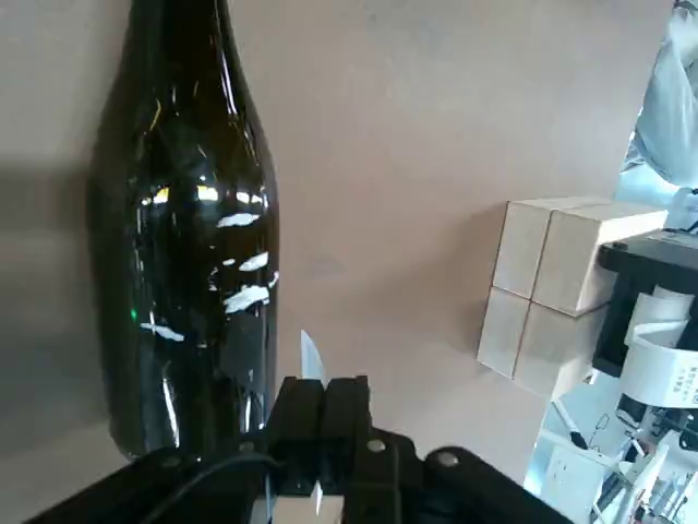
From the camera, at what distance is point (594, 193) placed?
1.933 feet

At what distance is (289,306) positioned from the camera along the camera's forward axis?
12.20 inches

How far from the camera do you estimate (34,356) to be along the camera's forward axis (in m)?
0.214

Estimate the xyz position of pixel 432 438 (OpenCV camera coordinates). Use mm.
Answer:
(97, 208, 509)

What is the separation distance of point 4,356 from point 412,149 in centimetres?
29.3

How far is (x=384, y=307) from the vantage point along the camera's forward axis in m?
0.378

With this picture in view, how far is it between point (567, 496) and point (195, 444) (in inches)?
104.95

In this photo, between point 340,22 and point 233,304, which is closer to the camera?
point 233,304

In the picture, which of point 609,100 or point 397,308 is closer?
point 397,308

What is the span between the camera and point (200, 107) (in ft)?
0.557

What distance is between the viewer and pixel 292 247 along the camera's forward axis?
0.971 ft

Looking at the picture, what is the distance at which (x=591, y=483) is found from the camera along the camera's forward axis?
84.67 inches

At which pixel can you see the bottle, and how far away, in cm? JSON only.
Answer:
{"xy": [196, 217], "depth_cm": 16.7}

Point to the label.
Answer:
(310, 356)

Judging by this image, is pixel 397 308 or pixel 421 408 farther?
pixel 421 408

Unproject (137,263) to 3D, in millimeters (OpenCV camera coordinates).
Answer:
(-85, -1, 167)

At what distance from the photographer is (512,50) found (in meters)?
0.381

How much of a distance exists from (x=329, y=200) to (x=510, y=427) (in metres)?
0.534

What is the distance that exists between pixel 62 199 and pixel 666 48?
1.180m
